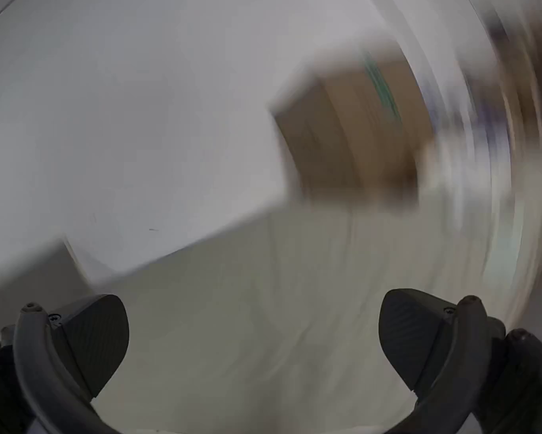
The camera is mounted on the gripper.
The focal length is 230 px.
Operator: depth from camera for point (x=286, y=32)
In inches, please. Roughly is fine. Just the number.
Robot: 44
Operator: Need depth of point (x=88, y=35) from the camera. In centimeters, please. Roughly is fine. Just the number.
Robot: 79
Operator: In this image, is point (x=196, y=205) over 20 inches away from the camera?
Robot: yes
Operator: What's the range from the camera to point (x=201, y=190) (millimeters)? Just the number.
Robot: 1224
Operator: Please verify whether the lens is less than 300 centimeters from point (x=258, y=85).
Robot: yes
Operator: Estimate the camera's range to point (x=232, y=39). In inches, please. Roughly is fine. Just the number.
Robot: 42
